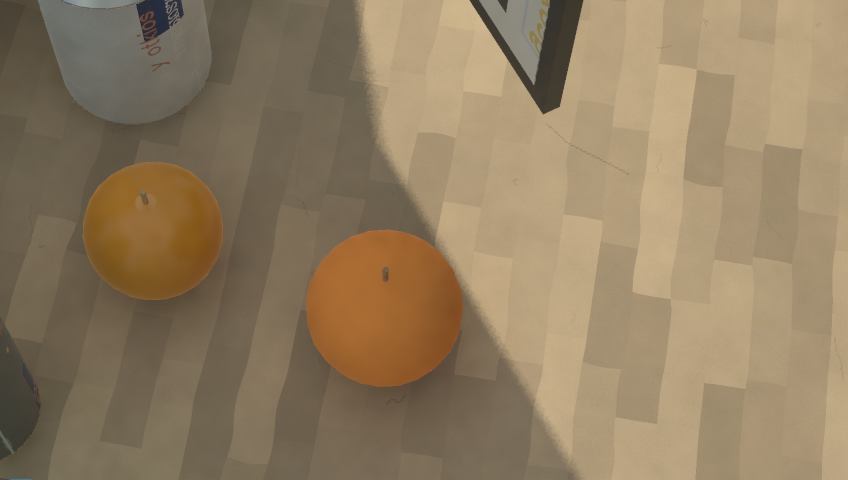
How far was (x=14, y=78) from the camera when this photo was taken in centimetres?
79.1

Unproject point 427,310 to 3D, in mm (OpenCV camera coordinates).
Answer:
(1, 30, 683)

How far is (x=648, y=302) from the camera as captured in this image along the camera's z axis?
0.75 meters

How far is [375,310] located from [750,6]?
0.28m

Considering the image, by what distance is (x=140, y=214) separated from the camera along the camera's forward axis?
699 mm

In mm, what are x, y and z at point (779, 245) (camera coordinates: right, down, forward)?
(170, 3, 767)

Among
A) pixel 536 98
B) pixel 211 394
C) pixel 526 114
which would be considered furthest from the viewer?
pixel 526 114

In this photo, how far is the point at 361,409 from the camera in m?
0.72

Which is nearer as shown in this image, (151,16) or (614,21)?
(151,16)

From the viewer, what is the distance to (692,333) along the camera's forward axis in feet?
2.45

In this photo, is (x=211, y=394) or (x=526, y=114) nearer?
(x=211, y=394)

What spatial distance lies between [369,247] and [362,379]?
0.190ft

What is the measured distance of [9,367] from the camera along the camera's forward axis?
655mm

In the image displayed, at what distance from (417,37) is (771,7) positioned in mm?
183

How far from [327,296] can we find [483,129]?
0.15 meters

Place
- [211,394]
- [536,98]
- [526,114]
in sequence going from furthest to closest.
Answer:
[526,114] > [211,394] > [536,98]

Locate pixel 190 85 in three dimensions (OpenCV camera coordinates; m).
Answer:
(-0.113, -0.074, 0.773)

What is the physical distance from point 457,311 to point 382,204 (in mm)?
92

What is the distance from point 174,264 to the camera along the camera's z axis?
70.3 centimetres

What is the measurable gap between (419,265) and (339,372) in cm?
7.5

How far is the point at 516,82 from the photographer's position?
0.80 metres

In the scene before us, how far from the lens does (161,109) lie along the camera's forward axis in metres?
0.77
